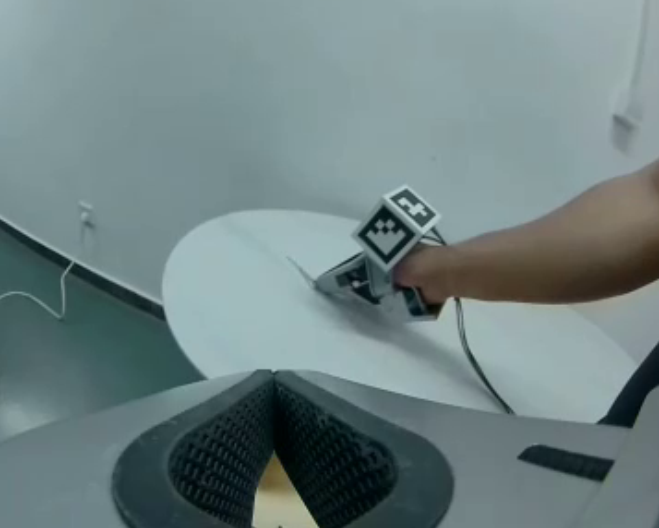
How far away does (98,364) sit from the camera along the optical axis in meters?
0.843

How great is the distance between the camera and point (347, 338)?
393mm

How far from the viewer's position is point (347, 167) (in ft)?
2.489

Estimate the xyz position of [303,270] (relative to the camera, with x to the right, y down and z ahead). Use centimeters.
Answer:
(-4.5, 1.2, 49.4)

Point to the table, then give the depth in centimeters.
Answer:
(242,298), 38.4 centimeters

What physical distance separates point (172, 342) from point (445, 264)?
1.163 metres

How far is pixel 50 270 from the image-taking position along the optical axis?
3.397 feet

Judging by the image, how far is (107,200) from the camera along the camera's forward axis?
88.2 cm

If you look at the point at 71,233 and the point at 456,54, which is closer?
the point at 456,54

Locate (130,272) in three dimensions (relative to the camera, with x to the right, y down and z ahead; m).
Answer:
(-0.875, 0.055, 1.039)

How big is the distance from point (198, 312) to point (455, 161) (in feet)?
2.388

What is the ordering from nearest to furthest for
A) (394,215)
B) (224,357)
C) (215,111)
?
(224,357) < (394,215) < (215,111)

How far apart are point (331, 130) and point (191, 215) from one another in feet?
1.810

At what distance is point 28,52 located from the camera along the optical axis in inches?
22.32

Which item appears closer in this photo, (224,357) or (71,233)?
(224,357)

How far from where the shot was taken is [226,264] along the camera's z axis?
43.2 centimetres

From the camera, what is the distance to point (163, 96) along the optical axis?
688 mm

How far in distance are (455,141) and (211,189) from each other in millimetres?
737
